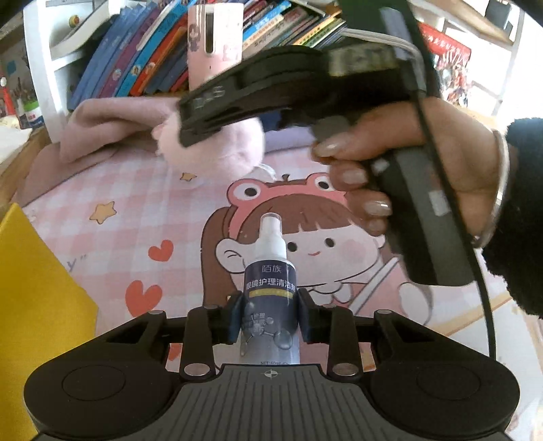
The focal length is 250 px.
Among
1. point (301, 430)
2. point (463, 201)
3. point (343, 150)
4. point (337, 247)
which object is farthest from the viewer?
point (337, 247)

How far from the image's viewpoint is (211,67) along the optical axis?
29.6cm

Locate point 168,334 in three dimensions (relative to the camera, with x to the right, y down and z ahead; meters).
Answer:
(-0.040, 0.038, 0.086)

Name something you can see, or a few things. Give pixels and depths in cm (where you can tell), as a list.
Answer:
- yellow box (37, 288)
- pink mat (143, 217): 23.7 cm
- spray bottle (270, 292): 12.8 cm
- book spines (143, 58): 31.9 cm

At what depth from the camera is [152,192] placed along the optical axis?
0.859ft

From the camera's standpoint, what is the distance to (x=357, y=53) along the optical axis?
0.080 meters

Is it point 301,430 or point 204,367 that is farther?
point 204,367

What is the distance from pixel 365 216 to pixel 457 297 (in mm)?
171

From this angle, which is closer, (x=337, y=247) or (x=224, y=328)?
(x=224, y=328)

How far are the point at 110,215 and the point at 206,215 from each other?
0.111 m

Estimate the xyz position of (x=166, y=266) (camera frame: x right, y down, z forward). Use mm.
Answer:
(-91, 28, 203)

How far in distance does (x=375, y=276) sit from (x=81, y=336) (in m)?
0.248

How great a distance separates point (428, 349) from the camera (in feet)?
0.201

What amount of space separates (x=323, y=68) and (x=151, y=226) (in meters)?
0.208

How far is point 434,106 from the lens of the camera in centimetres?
8.1

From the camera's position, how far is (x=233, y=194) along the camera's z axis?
267 millimetres

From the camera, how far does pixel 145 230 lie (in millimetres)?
226

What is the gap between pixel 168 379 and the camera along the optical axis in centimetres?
5.4
